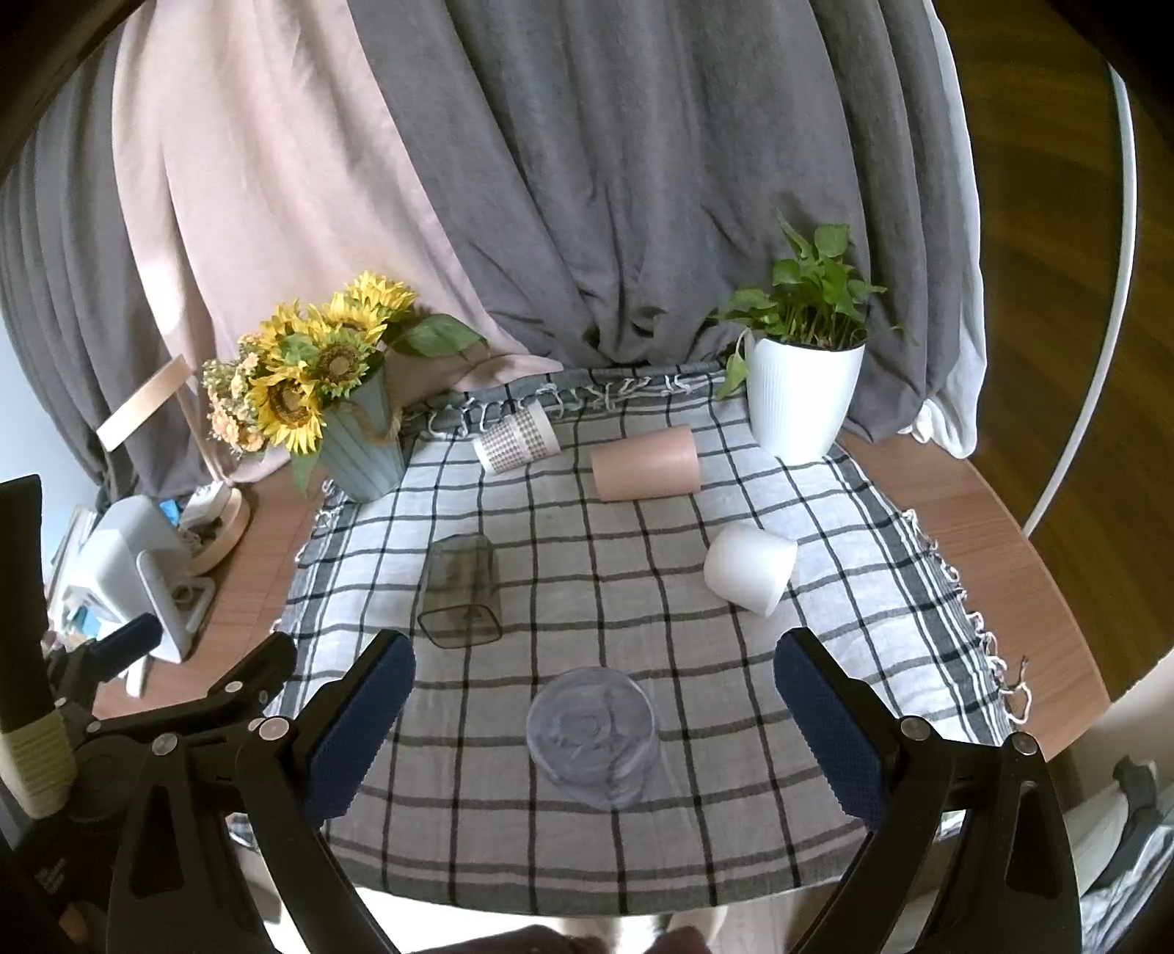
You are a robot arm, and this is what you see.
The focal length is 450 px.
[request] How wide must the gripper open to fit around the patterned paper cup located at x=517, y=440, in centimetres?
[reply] 6.3 cm
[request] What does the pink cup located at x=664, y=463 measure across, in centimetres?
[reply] 6.6 cm
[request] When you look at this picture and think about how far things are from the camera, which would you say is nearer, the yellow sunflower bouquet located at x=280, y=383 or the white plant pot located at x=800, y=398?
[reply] the yellow sunflower bouquet
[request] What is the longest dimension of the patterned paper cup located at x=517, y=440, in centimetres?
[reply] 9.4 cm
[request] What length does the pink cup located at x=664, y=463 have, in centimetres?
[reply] 10.6 cm
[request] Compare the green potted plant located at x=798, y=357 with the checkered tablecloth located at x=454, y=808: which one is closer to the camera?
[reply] the checkered tablecloth
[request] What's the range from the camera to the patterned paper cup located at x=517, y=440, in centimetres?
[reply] 52.1 cm
